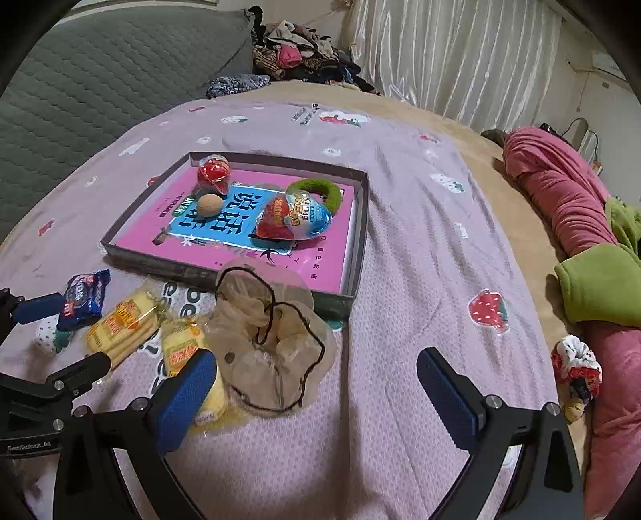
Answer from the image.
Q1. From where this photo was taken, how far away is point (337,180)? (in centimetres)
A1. 35.3 centimetres

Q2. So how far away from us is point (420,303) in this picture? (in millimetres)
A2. 234 millimetres

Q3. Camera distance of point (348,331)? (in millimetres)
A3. 211 millimetres

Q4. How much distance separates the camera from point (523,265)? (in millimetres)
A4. 314 millimetres

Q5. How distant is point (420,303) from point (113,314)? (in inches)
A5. 11.7 inches

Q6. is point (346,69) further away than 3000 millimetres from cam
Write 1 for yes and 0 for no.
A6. 0

